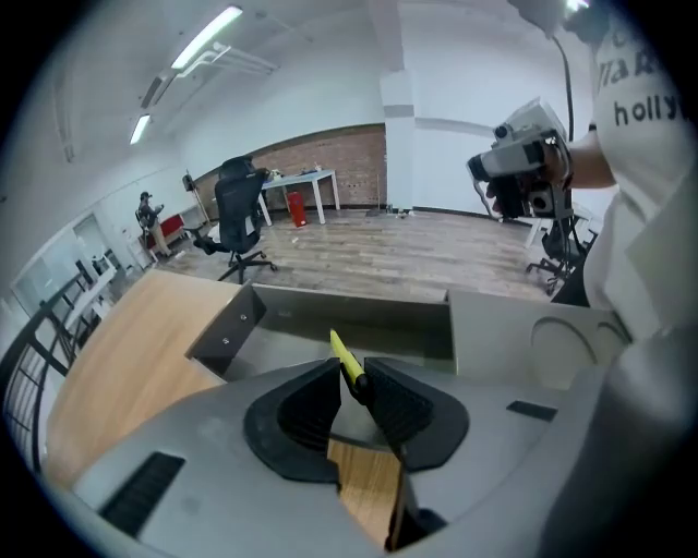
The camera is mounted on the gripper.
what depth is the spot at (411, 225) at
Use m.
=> around 2.21 m
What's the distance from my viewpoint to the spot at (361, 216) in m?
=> around 2.62 m
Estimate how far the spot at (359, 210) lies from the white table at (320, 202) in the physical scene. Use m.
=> around 0.82 m
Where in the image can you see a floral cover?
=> I don't see any floral cover in this image.
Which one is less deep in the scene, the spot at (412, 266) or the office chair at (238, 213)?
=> the office chair at (238, 213)
